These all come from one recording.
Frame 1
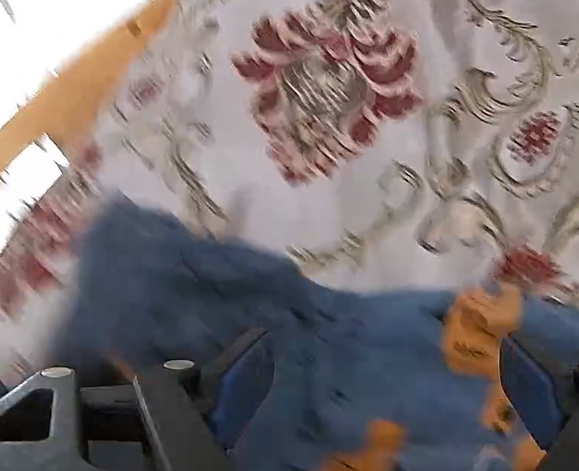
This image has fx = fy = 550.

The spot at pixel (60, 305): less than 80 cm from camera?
Yes
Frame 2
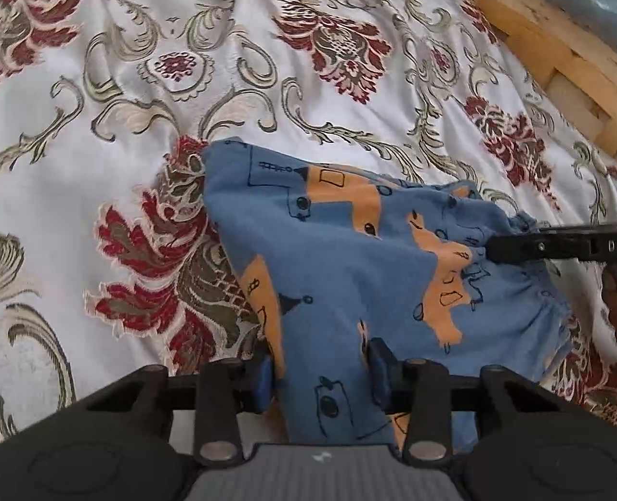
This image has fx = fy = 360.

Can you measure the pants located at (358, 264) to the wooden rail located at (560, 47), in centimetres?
Around 65.0 cm
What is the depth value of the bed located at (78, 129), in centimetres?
Around 18.8 cm
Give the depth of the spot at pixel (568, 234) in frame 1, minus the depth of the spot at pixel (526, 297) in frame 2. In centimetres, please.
7.0 cm
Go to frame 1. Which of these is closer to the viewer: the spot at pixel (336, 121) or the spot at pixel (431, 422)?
The spot at pixel (431, 422)
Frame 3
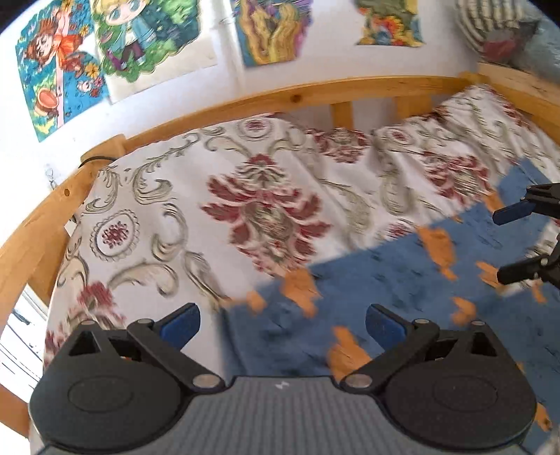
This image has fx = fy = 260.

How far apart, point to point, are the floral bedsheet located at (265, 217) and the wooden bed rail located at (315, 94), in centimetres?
Around 35.0 cm
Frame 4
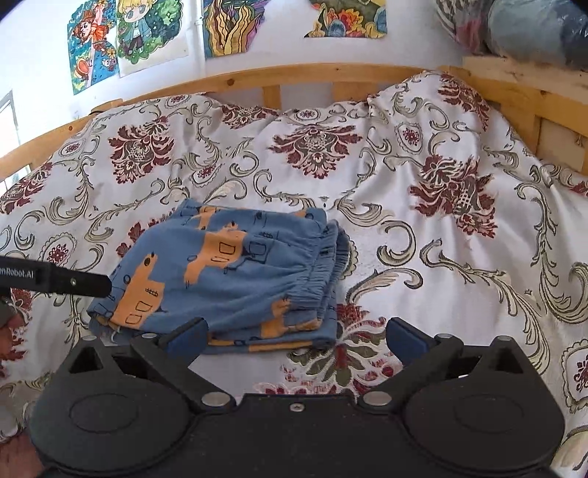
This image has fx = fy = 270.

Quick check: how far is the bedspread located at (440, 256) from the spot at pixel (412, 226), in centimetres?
Around 6.7 cm
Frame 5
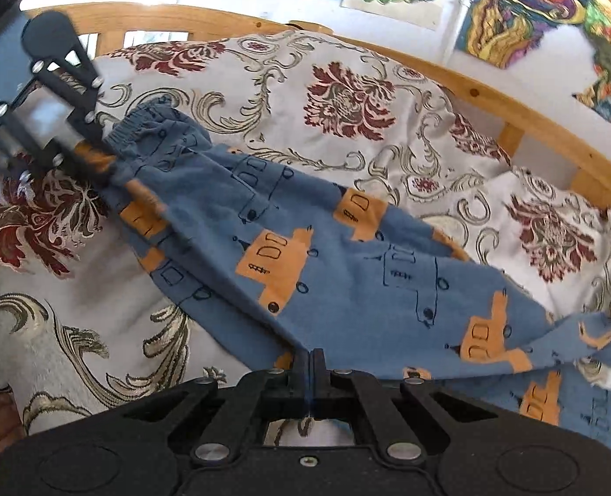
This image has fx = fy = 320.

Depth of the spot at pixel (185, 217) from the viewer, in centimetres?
Around 21.6 cm
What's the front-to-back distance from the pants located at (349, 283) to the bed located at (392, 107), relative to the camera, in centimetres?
Around 25.1 cm
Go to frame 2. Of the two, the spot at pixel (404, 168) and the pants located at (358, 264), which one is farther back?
The spot at pixel (404, 168)
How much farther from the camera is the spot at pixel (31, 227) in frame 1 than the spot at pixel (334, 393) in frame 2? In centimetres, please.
29.7 cm
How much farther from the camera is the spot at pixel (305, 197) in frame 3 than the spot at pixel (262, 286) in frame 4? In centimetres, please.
14.6 cm
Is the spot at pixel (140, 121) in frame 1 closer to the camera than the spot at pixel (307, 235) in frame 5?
No
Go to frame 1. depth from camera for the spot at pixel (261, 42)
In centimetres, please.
Around 44.1 cm
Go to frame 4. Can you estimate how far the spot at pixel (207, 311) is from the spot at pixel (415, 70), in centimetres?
Around 74.9 cm
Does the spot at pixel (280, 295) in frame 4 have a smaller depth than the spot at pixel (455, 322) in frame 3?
Yes
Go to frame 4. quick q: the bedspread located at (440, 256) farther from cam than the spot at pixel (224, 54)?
No
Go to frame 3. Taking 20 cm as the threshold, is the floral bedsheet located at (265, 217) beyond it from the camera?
Yes
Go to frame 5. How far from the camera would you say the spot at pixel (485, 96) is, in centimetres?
Around 55.0 cm
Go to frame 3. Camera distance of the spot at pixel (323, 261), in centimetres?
Around 29.8 cm
